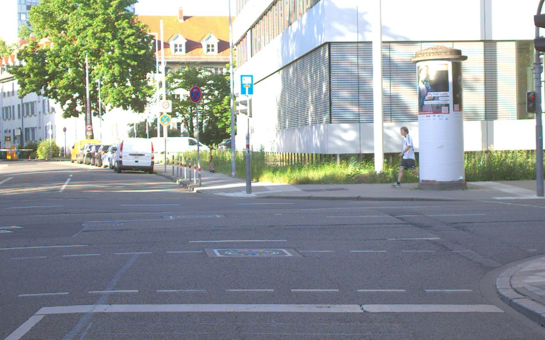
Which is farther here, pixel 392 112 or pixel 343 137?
pixel 343 137

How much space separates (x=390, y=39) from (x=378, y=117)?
15.8ft

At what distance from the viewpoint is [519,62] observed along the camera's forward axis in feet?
156

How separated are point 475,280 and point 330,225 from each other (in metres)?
8.25

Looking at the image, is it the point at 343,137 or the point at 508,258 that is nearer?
the point at 508,258

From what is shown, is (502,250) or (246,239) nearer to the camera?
(502,250)

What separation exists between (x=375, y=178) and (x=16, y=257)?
79.9 ft

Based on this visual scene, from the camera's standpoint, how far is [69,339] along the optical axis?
32.0 ft

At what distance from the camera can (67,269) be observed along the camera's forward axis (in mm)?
15220

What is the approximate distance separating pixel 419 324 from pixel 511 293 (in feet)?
7.44

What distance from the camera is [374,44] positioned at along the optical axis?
154 ft

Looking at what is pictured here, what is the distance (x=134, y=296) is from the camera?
12360 millimetres

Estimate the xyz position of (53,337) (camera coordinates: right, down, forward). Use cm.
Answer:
(-175, 134, 986)

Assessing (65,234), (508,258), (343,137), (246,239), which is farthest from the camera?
(343,137)

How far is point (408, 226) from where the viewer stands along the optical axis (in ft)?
69.9

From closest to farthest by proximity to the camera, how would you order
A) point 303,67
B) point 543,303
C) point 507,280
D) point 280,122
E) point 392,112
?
point 543,303
point 507,280
point 392,112
point 303,67
point 280,122

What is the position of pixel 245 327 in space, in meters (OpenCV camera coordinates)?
(-0.23, 1.32, 10.36)

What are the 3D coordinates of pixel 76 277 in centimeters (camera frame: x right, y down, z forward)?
(-225, 123, 1410)

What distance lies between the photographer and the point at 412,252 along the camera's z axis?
1688 centimetres

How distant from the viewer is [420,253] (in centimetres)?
1686

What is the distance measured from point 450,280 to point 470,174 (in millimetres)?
22694

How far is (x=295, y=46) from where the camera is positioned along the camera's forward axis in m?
60.2

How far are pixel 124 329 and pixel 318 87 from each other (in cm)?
4348
